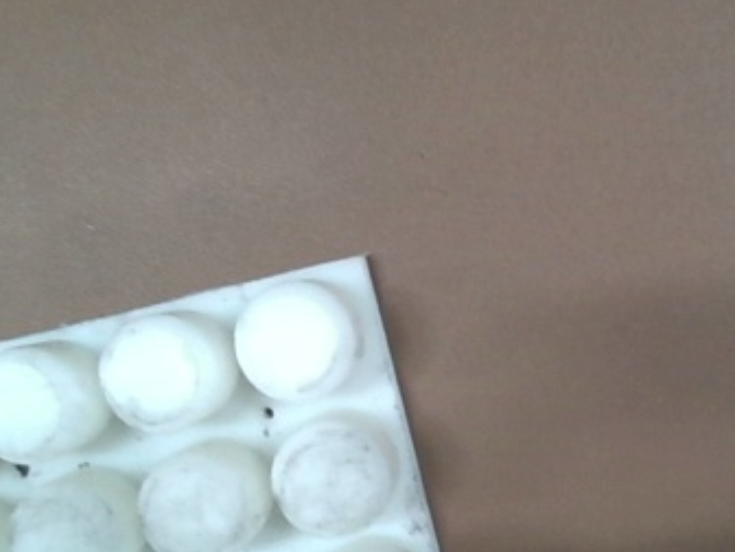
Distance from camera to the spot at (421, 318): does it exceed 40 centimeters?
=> No
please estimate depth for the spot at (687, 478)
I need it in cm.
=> Roughly 19.4 centimeters
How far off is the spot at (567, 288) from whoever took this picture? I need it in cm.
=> Roughly 19.9 centimeters
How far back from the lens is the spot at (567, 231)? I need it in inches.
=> Roughly 7.8 inches
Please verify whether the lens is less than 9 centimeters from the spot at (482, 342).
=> No
